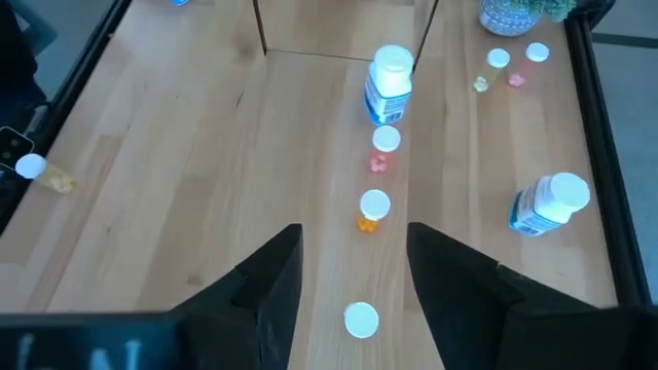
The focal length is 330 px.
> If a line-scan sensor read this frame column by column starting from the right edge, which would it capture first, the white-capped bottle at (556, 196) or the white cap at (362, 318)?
The white-capped bottle.
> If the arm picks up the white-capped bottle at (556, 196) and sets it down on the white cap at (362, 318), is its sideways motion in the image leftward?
Yes.
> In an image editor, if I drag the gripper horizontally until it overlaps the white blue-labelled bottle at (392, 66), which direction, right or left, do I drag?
Right.
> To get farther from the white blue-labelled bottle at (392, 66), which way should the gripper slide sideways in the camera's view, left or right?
Left.
